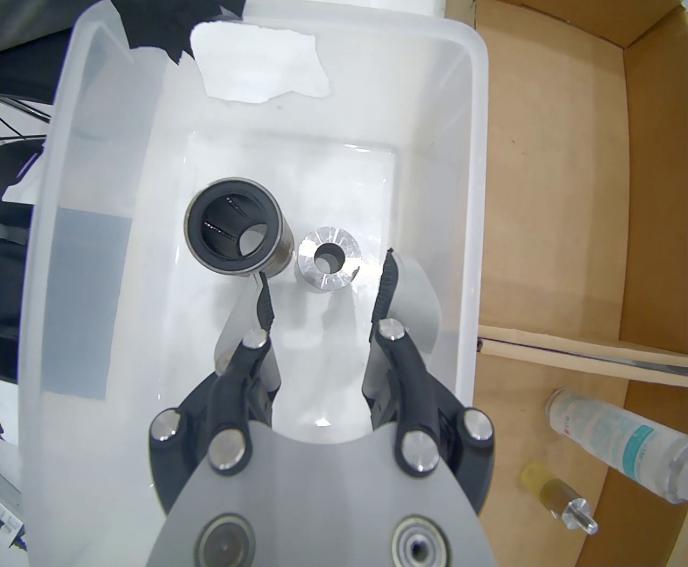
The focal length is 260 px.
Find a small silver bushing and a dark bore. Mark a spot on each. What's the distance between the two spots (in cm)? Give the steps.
Small silver bushing: pixel (328, 260), depth: about 16.1 cm
Dark bore: pixel (236, 229), depth: about 17.0 cm
Gap across the image: about 6.5 cm
Depth gap = 17.0 - 16.1 = 0.9 cm
Distance = sqrt(gap across the image^2 + depth gap^2) = sqrt(6.5^2 + 0.9^2) = 6.6 cm
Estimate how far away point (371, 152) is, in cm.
20.9
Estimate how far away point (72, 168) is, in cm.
11.1
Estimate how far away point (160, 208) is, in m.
0.198
